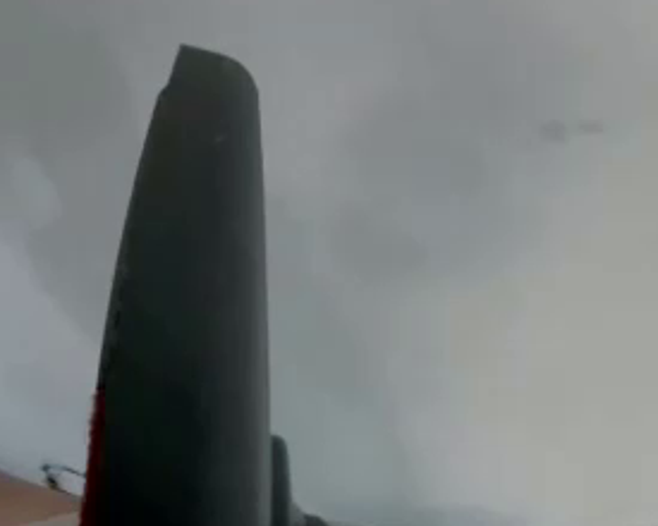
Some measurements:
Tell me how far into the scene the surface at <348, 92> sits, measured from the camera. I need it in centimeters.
approx. 32.8 centimeters
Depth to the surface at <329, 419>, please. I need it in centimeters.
approx. 59.7 centimeters
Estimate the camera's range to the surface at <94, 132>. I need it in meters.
approx. 0.356 meters
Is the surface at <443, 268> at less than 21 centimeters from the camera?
no
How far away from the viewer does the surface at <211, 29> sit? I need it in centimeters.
approx. 30.2 centimeters
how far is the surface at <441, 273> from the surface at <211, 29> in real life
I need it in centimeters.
approx. 33.5 centimeters
